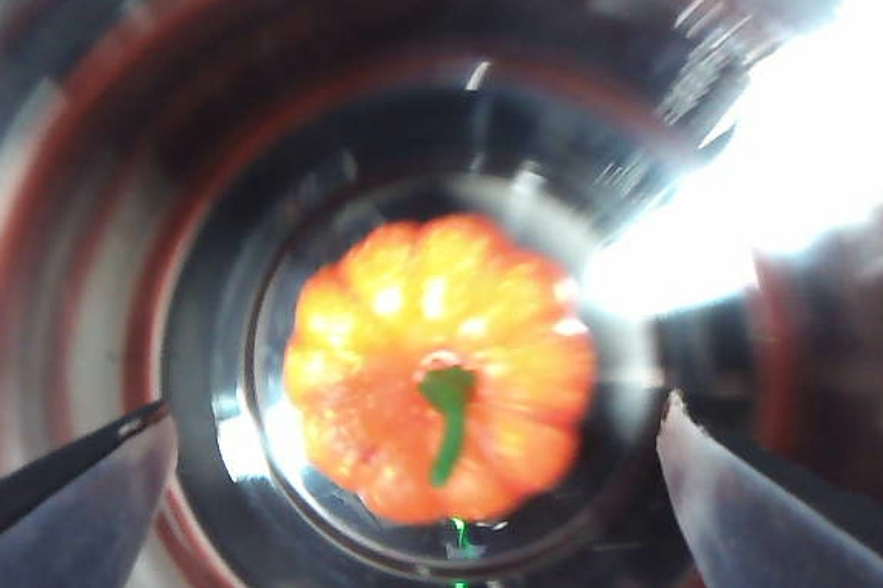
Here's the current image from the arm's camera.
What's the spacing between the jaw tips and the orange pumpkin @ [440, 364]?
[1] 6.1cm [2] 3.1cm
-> 2
